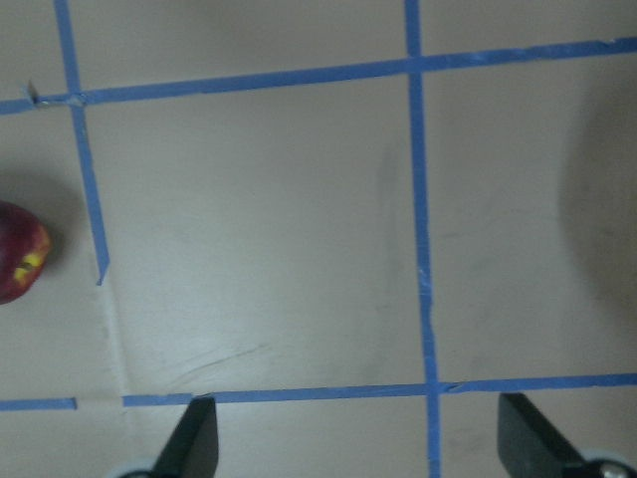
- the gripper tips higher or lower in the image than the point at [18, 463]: higher
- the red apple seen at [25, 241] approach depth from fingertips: 16.3 cm
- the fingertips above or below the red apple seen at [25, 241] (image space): below
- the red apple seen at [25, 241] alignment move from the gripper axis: 21.7 cm left and 3.8 cm up
